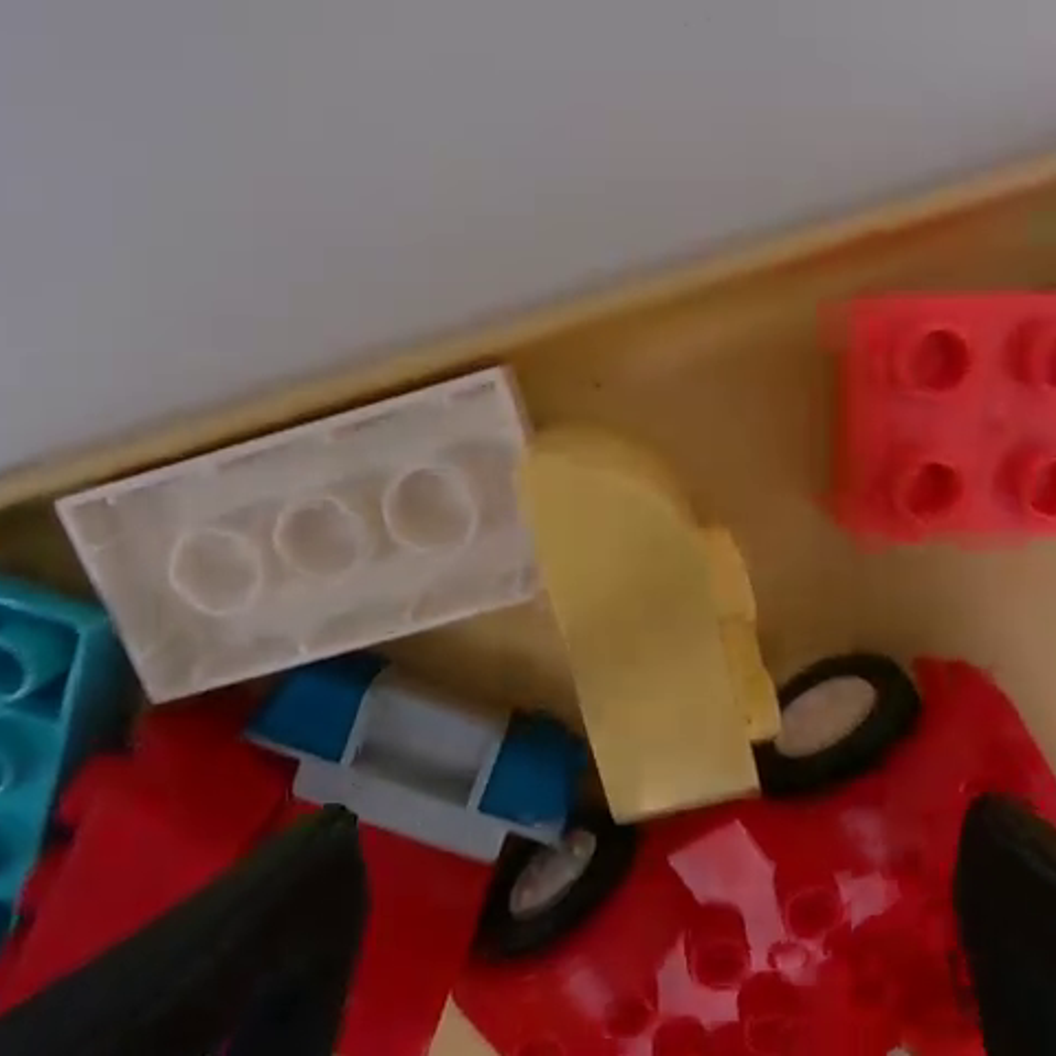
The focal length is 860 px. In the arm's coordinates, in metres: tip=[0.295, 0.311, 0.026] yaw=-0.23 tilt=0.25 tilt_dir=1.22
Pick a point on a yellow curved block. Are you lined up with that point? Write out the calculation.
Yellow curved block: at (634, 628)
Spot straight below the gripper: (658, 770)
Error right in the image ≈ -0.003 m
Error up in the image ≈ 0.020 m
Image right, in the arm's axes = (cos(yaw), sin(yaw)) = (cos(-0.23), sin(-0.23)) = (0.974, -0.228)
Image up, in the arm's axes = (-sin(yaw), cos(yaw)) = (0.228, 0.974)
Move = error right · image right + error up · image up = -0.003 · (0.974, -0.228) + 0.020 · (0.228, 0.974) = (0.002, 0.020) m
Target = tip + move = (0.295, 0.311) + (0.002, 0.020) = (0.297, 0.331) m
Length of the move = √(0.002² + 0.020²) = 0.02010 m
Lined up (within 0.02 m)? 0.02010 ≥ 0.02, so no
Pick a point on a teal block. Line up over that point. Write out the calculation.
Teal block: at (5, 749)
Spot straight below the gripper: (658, 770)
Error right in the image ≈ -0.092 m
Error up in the image ≈ -0.001 m
Image right, in the arm's axes = (cos(yaw), sin(yaw)) = (cos(-0.23), sin(-0.23)) = (0.974, -0.228)
Image up, in the arm's axes = (-sin(yaw), cos(yaw)) = (0.228, 0.974)
Move = error right · image right + error up · image up = -0.092 · (0.974, -0.228) + (-0.001) · (0.228, 0.974) = (-0.090, 0.020) m
Target = tip + move = (0.295, 0.311) + (-0.090, 0.020) = (0.205, 0.331) m
Length of the move = √((-0.090)² + 0.020²) = 0.092 m
Lined up to begin with (within 0.02 m)? 0.092 ≥ 0.02, so no
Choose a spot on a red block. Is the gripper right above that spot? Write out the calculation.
Red block: at (975, 414)
Spot straight below the gripper: (658, 770)
Error right in the image ≈ 0.043 m
Error up in the image ≈ 0.045 m
Image right, in the arm's axes = (cos(yaw), sin(yaw)) = (cos(-0.23), sin(-0.23)) = (0.974, -0.228)
Image up, in the arm's axes = (-sin(yaw), cos(yaw)) = (0.228, 0.974)
Move = error right · image right + error up · image up = 0.043 · (0.974, -0.228) + 0.045 · (0.228, 0.974) = (0.052, 0.034) m
Target = tip + move = (0.295, 0.311) + (0.052, 0.034) = (0.347, 0.345) m
Length of the move = √(0.052² + 0.034²) = 0.062 m
Lined up (within 0.02 m)? 0.062 ≥ 0.02, so no
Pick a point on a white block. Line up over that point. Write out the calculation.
White block: at (309, 531)
Spot straight below the gripper: (658, 770)
Error right in the image ≈ -0.050 m
Error up in the image ≈ 0.028 m
Image right, in the arm's axes = (cos(yaw), sin(yaw)) = (cos(-0.23), sin(-0.23)) = (0.974, -0.228)
Image up, in the arm's axes = (-sin(yaw), cos(yaw)) = (0.228, 0.974)
Move = error right · image right + error up · image up = -0.050 · (0.974, -0.228) + 0.028 · (0.228, 0.974) = (-0.042, 0.039) m
Target = tip + move = (0.295, 0.311) + (-0.042, 0.039) = (0.253, 0.350) m
Length of the move = √((-0.042)² + 0.039²) = 0.057 m
Lined up to begin with (within 0.02 m)? 0.057 ≥ 0.02, so no
